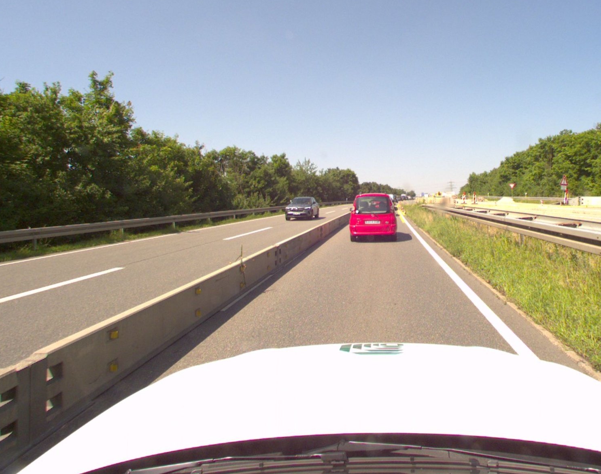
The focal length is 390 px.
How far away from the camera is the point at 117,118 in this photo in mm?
22632

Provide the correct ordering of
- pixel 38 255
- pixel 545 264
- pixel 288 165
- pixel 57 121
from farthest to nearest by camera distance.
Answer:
pixel 288 165 > pixel 57 121 > pixel 38 255 > pixel 545 264

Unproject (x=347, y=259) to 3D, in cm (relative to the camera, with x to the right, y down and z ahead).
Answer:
(122, 54, 960)

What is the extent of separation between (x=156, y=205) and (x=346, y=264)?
1612 centimetres

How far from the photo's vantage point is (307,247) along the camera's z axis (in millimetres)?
11973

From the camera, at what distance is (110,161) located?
62.9 ft

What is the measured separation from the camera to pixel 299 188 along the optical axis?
65131 millimetres

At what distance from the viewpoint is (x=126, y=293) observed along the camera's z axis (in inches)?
284

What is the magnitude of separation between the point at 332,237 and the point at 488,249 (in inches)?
315

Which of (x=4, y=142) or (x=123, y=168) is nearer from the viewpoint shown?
(x=4, y=142)

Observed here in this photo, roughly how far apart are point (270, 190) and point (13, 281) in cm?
3669

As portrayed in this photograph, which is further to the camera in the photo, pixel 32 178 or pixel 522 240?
pixel 32 178

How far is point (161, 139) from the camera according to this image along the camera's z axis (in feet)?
102

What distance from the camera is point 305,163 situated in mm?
63907

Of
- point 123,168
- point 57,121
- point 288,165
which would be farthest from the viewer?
point 288,165

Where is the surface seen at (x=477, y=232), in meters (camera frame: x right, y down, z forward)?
(5.24, -0.08, 10.87)

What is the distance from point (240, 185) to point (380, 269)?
3755 centimetres

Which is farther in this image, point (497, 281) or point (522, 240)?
point (522, 240)

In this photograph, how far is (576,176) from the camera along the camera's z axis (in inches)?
1831

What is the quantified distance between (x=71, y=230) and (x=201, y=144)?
2158cm

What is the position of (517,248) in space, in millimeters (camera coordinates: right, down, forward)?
(4580, 264, 7679)

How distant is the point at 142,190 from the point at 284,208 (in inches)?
819

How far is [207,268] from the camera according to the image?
9.47 m
